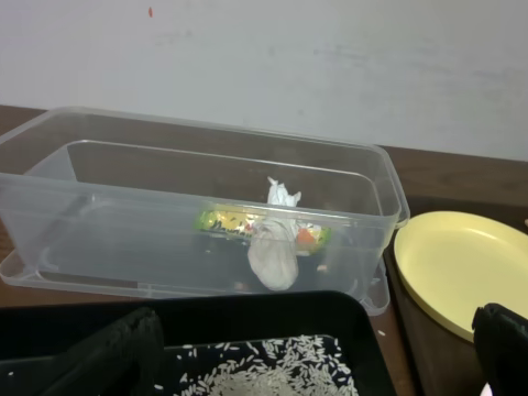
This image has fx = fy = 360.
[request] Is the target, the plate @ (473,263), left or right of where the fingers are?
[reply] Right, that's it.
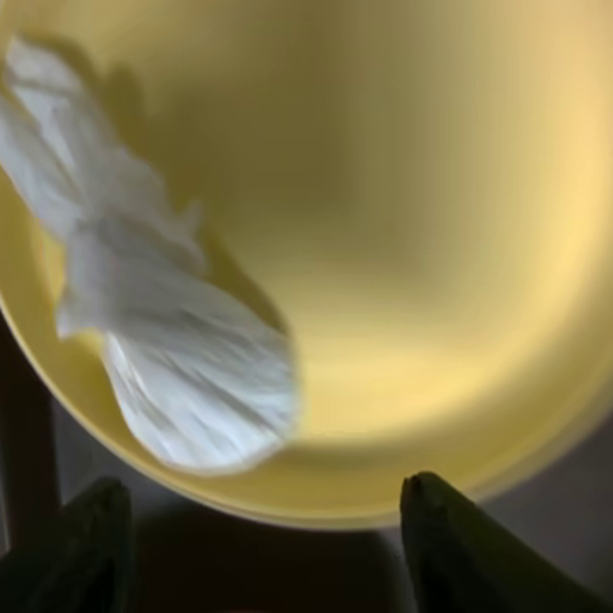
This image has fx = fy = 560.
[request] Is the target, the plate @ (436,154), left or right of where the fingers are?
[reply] Right, that's it.
